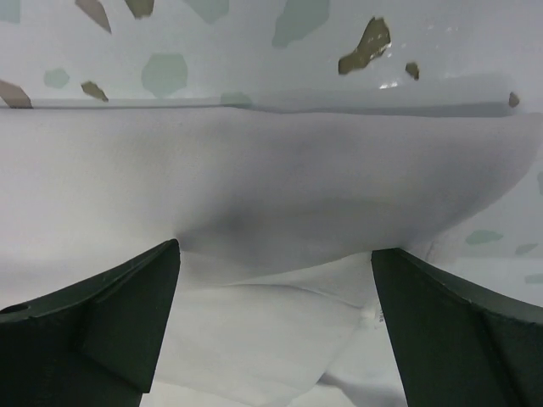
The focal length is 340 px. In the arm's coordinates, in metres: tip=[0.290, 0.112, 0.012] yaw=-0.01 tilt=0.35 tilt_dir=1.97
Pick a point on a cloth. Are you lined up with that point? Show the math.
Cloth: at (266, 197)
Where the gripper would land: (276, 243)
Error right in the picture ≈ -0.003 m
Error up in the picture ≈ 0.024 m
Picture right, in the arm's axes = (cos(yaw), sin(yaw)) = (cos(-0.01), sin(-0.01)) = (1.000, -0.010)
Picture up, in the arm's axes = (-sin(yaw), cos(yaw)) = (0.010, 1.000)
Move = error right × picture right + error up × picture up = -0.003 × (1.000, -0.010) + 0.024 × (0.010, 1.000) = (-0.003, 0.024) m
Goal = tip + move = (0.290, 0.112) + (-0.003, 0.024) = (0.287, 0.136) m
Length of the move = √((-0.003)² + 0.024²) = 0.024 m
Lined up (within 0.02 m)? 0.024 ≥ 0.02, so no
